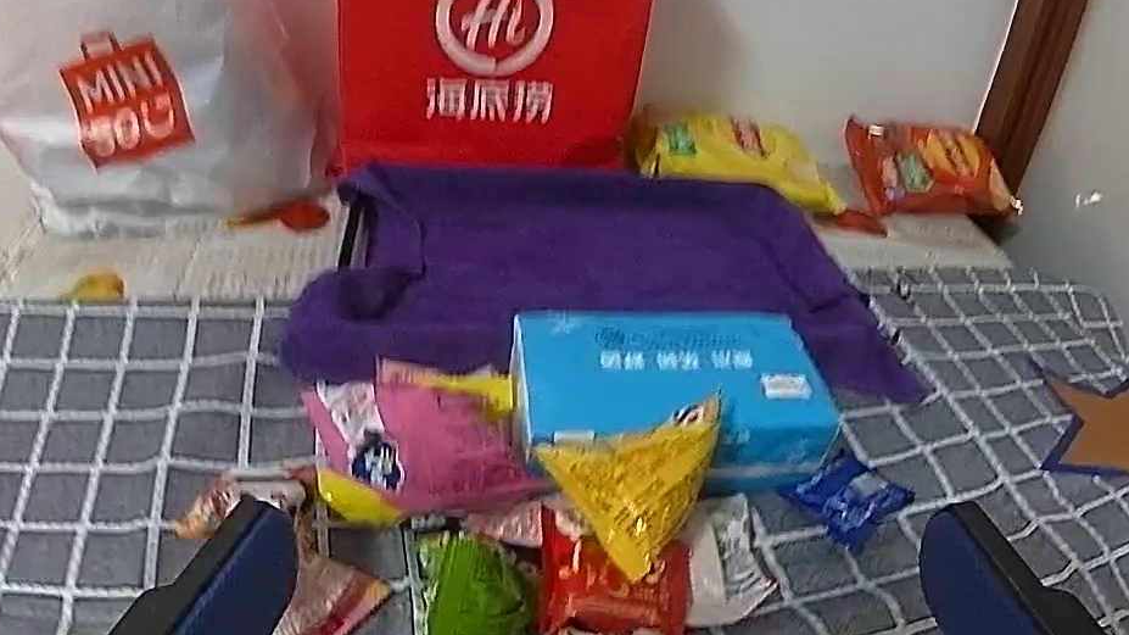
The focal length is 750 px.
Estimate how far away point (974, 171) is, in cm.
71.7
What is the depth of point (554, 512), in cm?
30.5
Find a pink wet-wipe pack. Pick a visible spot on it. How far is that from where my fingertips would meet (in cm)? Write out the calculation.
Where the fingertips would meet: pixel (607, 489), depth ≈ 13.1 cm
Pink wet-wipe pack: pixel (430, 450), depth ≈ 30.6 cm
Forward = object depth - fingertip depth = 30.6 - 13.1 = 17.5 cm
Right of the fingertips ≈ -7.5 cm
Down from the fingertips ≈ 3.1 cm
Distance = sqrt(forward^2 + right^2 + down^2) = sqrt(17.5^2 + (-7.5)^2 + 3.1^2) = 19.3 cm
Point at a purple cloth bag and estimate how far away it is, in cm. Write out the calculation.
Pixel: (464, 246)
Opposite edges: (334, 271), (856, 290)
Size in pixels = sqrt((856 - 334)^2 + (290 - 271)^2) = 522 px
True size ≈ 33.6 cm
Depth = focal length * true size / size in pixels = 750 * 33.6 / 522 = 48.3 cm
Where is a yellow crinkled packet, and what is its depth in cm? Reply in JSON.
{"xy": [633, 489], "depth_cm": 29.3}
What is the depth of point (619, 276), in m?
0.527
